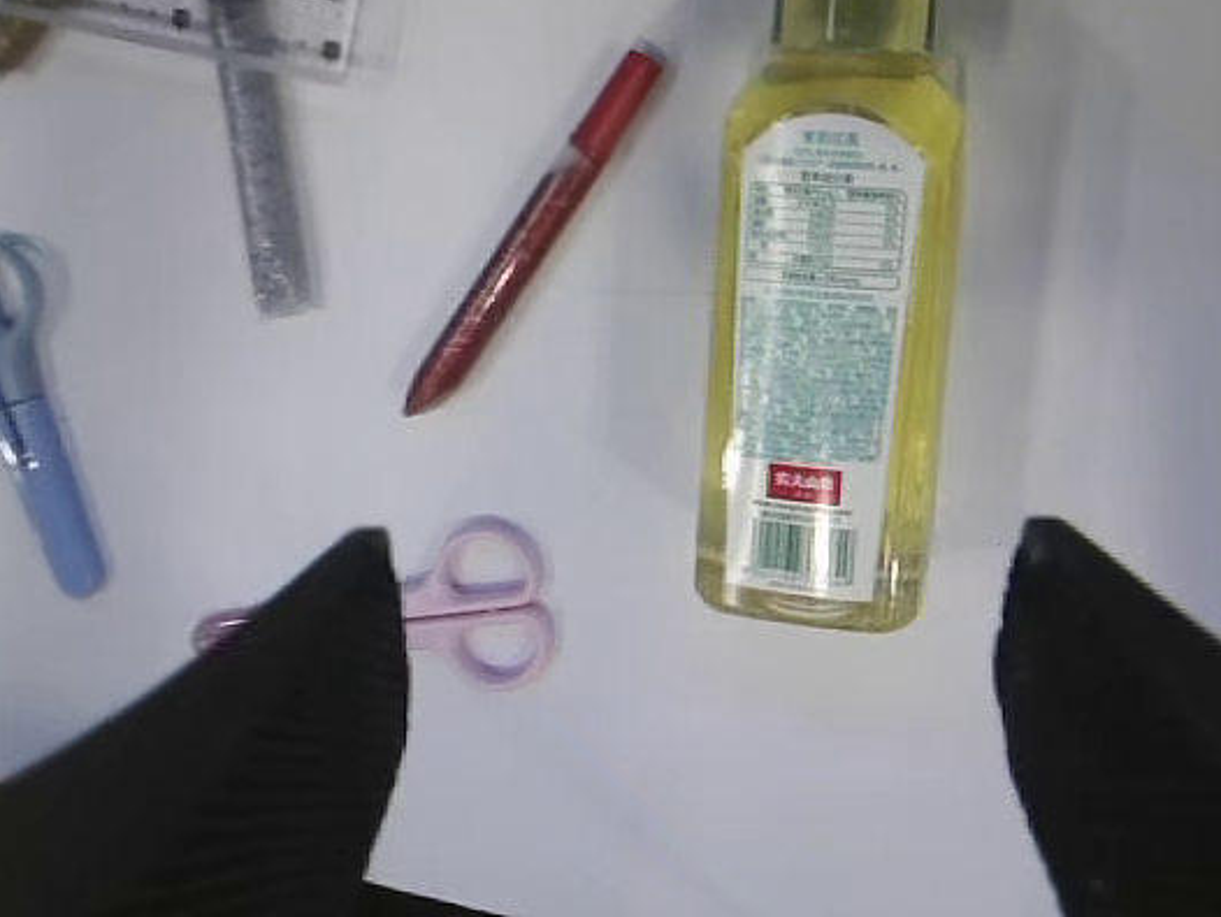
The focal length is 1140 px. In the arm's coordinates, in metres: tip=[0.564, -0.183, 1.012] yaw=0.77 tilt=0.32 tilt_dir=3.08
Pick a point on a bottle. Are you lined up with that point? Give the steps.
Bottle: pixel (839, 221)
Spot straight below the gripper: (827, 304)
Offset right in the image ≈ 0.003 m
Offset up in the image ≈ 0.020 m
Image right, in the arm's axes = (cos(yaw), sin(yaw)) = (cos(0.77), sin(0.77)) = (0.718, 0.696)
Image up, in the arm's axes = (-sin(yaw), cos(yaw)) = (-0.696, 0.718)
Move = offset right * image right + offset up * image up = 0.003 * (0.718, 0.696) + 0.020 * (-0.696, 0.718) = (-0.012, 0.016) m
New position = tip + move = (0.564, -0.183) + (-0.012, 0.016) = (0.552, -0.167) m
Distance to move = sqrt((-0.012)^2 + 0.016^2) = 0.02000 m
Lined up (within 0.02 m)? 0.02000 >= 0.02, so no
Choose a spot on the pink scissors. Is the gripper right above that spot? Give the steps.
Pink scissors: pixel (453, 614)
Spot straight below the gripper: (827, 304)
Offset right in the image ≈ -0.121 m
Offset up in the image ≈ -0.115 m
Image right, in the arm's axes = (cos(yaw), sin(yaw)) = (cos(0.77), sin(0.77)) = (0.718, 0.696)
Image up, in the arm's axes = (-sin(yaw), cos(yaw)) = (-0.696, 0.718)
Move = offset right * image right + offset up * image up = -0.121 * (0.718, 0.696) + (-0.115) * (-0.696, 0.718) = (-0.007, -0.167) m
New position = tip + move = (0.564, -0.183) + (-0.007, -0.167) = (0.557, -0.350) m
Distance to move = sqrt((-0.007)^2 + (-0.167)^2) = 0.167 m
Lined up (within 0.02 m)? 0.167 >= 0.02, so no
